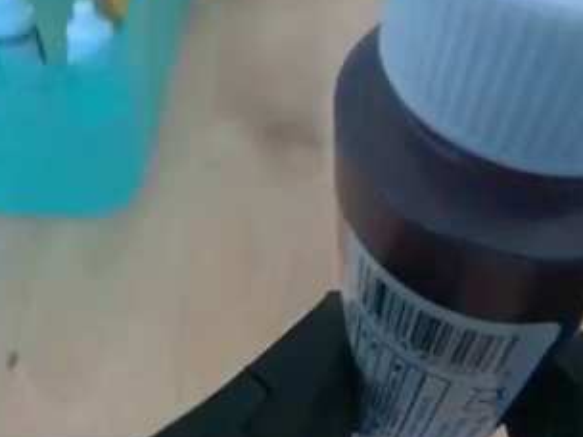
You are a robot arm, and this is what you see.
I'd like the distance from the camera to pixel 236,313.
around 19.4 centimeters

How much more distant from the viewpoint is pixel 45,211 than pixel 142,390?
around 4.0 centimeters

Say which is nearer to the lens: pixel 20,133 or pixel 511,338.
pixel 511,338

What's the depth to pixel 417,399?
around 7.5 centimeters

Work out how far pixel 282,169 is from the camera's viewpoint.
around 23.6 centimeters

